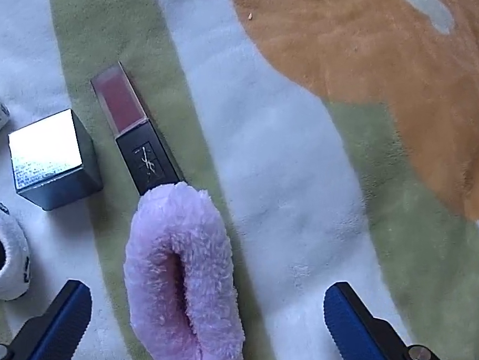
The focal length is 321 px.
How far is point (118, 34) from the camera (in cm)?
17.0
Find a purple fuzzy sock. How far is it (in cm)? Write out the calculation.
Pixel: (184, 287)
Opposite edges: (127, 297), (233, 280)
Apparent span = sqrt((233 - 127)^2 + (297 - 280)^2) = 107 px
Physical span: about 3.9 cm
Depth = focal length * physical span / apparent span = 321 * 3.9 / 107 = 11.7 cm
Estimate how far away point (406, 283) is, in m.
0.136
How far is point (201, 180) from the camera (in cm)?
15.7
